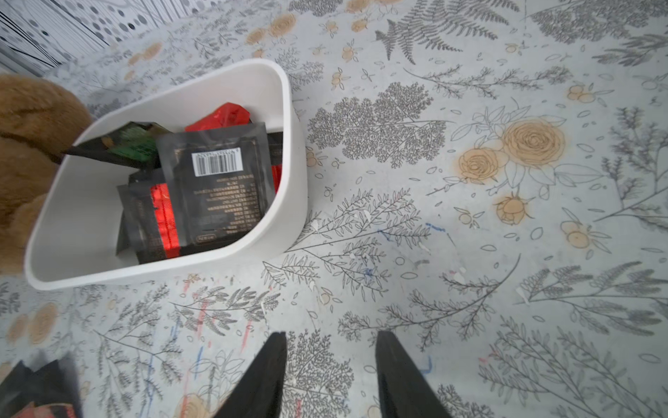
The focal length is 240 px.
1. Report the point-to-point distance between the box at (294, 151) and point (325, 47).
~18.7 centimetres
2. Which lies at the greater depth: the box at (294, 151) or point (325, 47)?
Point (325, 47)
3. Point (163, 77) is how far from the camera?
~36.5 centimetres
